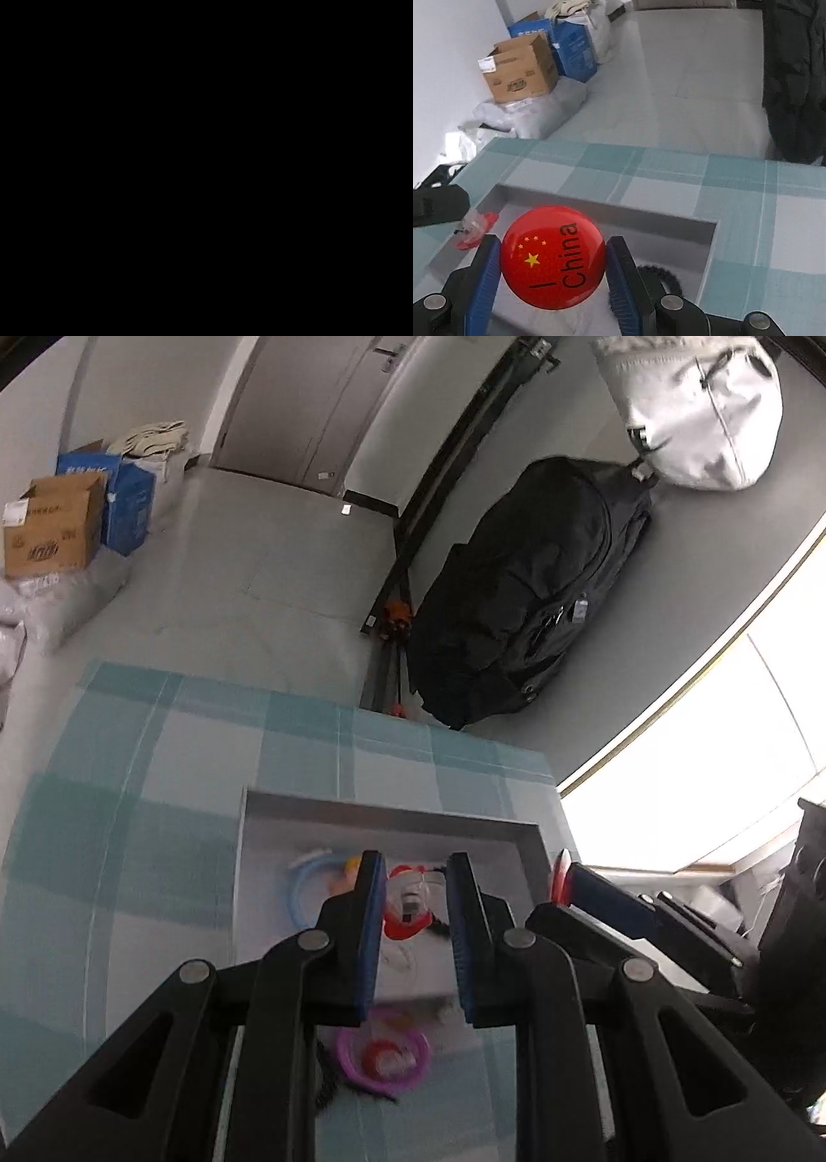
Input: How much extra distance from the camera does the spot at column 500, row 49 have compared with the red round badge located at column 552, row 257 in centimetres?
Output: roughly 104.3 cm
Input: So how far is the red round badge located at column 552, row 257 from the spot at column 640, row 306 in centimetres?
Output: roughly 4.5 cm
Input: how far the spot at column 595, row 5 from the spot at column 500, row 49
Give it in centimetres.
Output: roughly 57.9 cm
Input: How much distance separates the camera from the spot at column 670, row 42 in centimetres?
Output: roughly 168.6 cm
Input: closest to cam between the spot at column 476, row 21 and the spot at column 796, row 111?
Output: the spot at column 796, row 111
